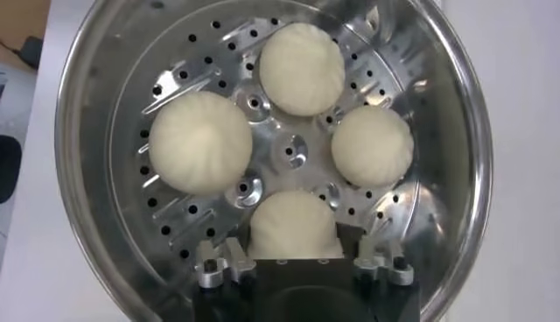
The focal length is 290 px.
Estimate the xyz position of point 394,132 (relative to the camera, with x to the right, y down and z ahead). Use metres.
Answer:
(0.094, -0.028, 0.242)

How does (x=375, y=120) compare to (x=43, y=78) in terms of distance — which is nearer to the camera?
(x=375, y=120)

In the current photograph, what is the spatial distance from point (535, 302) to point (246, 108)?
1.865 ft

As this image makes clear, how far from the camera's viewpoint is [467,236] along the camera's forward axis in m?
0.221

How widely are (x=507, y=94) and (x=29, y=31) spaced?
1341 millimetres

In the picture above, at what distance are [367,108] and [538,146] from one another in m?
0.450

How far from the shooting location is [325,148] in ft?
0.868

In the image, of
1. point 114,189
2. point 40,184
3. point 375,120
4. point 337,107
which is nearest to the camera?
point 114,189

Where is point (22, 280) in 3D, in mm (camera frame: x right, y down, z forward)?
(-281, 123, 309)

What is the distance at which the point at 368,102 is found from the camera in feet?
0.924

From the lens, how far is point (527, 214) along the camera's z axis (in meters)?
0.499

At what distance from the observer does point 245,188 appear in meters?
0.241

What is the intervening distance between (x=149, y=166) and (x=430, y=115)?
0.823 ft

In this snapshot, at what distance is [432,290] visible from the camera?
21.2 centimetres

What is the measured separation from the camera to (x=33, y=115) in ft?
1.085

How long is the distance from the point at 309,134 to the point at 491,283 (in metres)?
0.422

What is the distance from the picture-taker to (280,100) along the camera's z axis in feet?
0.777

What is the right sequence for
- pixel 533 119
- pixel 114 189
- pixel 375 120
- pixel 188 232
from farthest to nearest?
1. pixel 533 119
2. pixel 375 120
3. pixel 188 232
4. pixel 114 189

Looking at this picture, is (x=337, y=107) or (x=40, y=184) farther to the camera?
(x=40, y=184)

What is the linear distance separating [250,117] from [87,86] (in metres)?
0.121

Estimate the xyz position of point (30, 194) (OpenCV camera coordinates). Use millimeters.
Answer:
(-283, 32, 320)

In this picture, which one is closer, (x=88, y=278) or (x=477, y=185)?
(x=477, y=185)

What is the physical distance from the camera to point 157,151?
0.196 m
